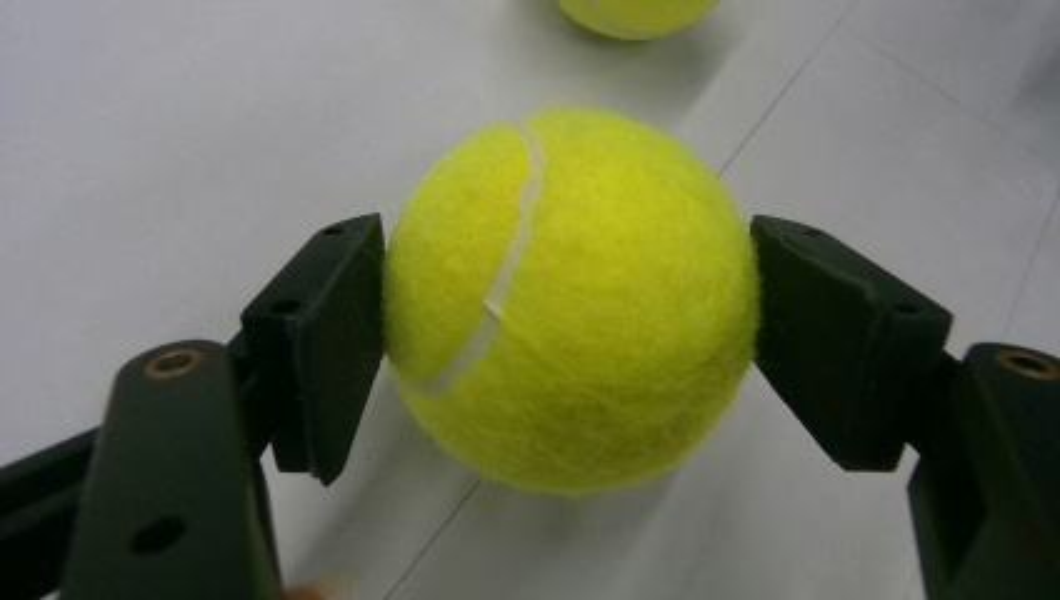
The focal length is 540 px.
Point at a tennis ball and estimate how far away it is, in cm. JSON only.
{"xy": [571, 271], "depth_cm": 7.8}
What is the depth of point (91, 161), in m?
0.131
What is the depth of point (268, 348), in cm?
7.3
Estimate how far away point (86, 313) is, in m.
0.117
